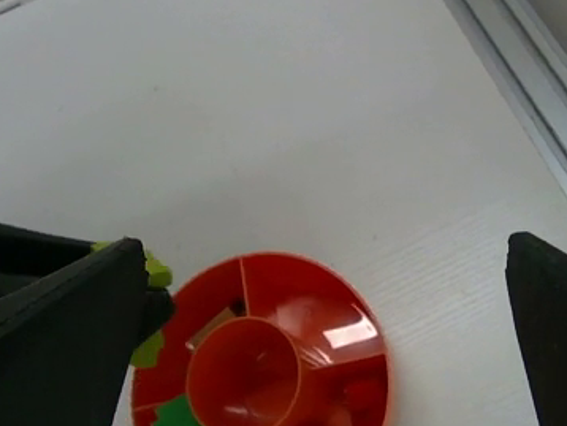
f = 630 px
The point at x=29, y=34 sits 0.628 m from the camera.
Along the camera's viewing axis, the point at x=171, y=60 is 0.571 m out.
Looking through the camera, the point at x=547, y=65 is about 0.497 m away.
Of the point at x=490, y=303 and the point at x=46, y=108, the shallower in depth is the point at x=490, y=303.
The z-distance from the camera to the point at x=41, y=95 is 0.595 m.
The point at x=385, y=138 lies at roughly 0.489 m from the camera.
